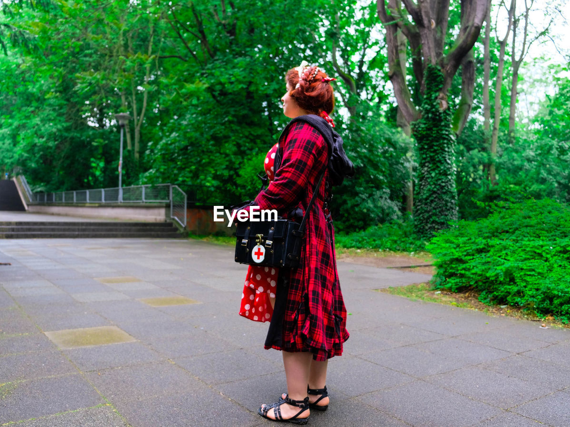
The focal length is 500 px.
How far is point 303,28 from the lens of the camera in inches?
631

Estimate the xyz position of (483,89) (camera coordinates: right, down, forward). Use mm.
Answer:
(9622, -6027, 24356)

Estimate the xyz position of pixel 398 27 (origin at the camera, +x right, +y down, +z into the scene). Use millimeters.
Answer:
(3597, -5894, 15892)

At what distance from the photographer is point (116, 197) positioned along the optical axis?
22095 mm

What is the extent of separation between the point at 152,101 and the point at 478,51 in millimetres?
16586

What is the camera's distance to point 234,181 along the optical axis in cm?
1634

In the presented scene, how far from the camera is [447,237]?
707 cm

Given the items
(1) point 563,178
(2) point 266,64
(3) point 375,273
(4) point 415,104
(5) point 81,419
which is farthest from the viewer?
(4) point 415,104

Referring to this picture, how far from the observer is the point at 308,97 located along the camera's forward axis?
2776 mm

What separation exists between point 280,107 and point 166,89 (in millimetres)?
3882

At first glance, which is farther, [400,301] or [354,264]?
[354,264]

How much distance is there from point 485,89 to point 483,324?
66.9ft

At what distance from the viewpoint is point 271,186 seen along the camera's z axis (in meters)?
2.62

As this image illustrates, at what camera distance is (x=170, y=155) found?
1658cm

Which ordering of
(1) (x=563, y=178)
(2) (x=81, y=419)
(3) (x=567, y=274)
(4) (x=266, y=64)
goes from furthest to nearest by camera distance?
1. (1) (x=563, y=178)
2. (4) (x=266, y=64)
3. (3) (x=567, y=274)
4. (2) (x=81, y=419)

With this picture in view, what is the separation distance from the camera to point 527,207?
287 inches

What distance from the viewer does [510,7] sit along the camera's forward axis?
21372 millimetres

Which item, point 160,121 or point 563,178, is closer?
point 563,178

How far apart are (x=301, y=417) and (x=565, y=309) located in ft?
11.9

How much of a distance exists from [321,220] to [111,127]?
27146mm

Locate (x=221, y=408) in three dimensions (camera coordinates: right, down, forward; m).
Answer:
(-0.36, 1.12, 2.89)

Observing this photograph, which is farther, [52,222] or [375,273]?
[52,222]

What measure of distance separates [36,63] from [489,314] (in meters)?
16.4
